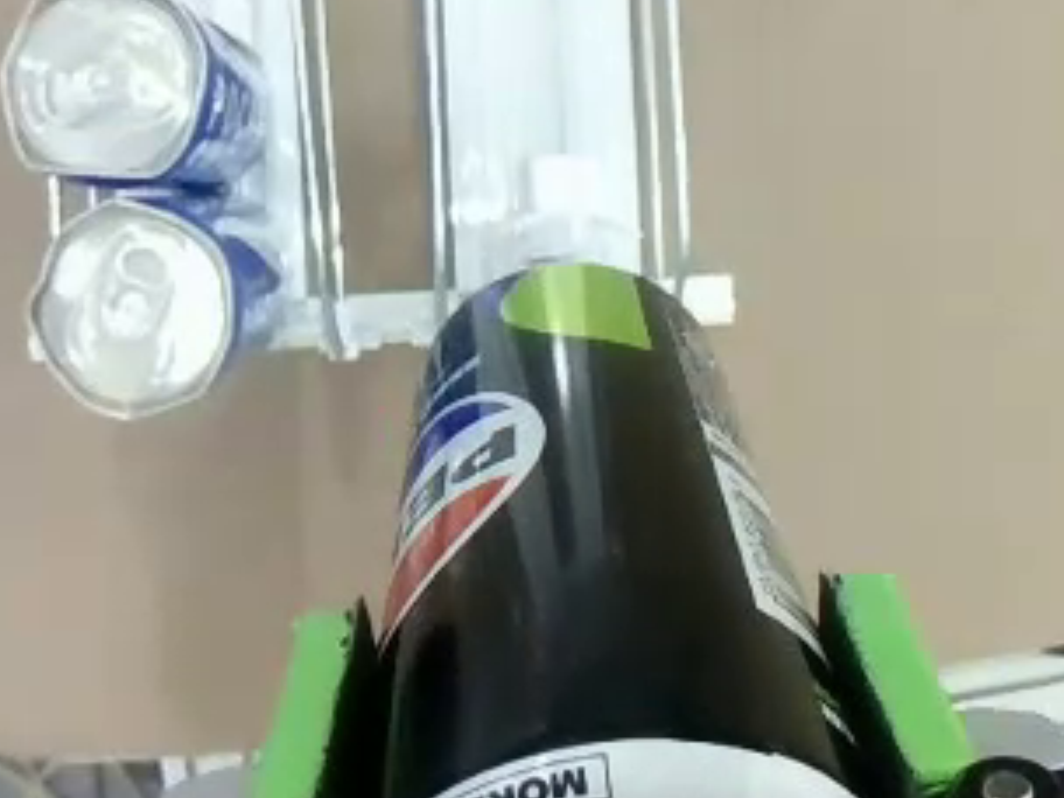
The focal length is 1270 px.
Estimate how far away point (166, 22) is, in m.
0.29
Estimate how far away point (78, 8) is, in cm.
29.2
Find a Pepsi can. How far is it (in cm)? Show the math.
Position in the image: (152, 299)
Endpoints: (128, 417), (174, 213)
Apparent span = sqrt((174 - 128)**2 + (417 - 213)**2) = 209 px
Actual span ~ 5.1 cm
Distance from the camera = focal length * actual span / apparent span = 1270 * 5.1 / 209 = 31.0 cm
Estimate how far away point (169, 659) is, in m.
0.44
